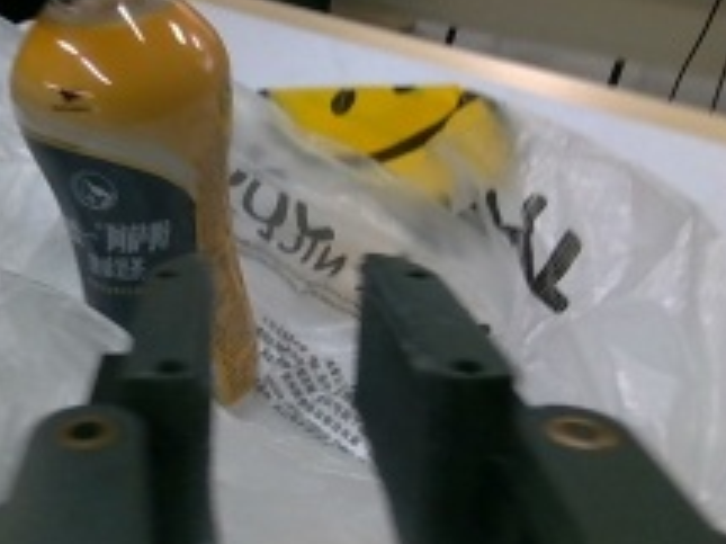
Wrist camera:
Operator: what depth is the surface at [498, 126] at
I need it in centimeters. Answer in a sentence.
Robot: The surface at [498, 126] appears at a camera distance of 23.7 cm.
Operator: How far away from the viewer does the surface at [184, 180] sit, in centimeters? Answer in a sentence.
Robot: The depth of the surface at [184, 180] is 19.0 cm.
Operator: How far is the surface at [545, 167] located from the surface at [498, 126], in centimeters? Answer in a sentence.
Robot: Measured in 3D, the distance from the surface at [545, 167] to the surface at [498, 126] is 2.5 cm.
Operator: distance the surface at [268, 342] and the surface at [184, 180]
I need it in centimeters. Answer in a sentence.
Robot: Going straight from the surface at [268, 342] to the surface at [184, 180] covers 9.2 cm.
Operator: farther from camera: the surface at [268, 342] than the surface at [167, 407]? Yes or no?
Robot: Yes
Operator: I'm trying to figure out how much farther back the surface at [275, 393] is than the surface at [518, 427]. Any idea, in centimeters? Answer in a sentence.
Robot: From the viewpoint, the surface at [275, 393] is farther than the surface at [518, 427] by approximately 17.5 cm.
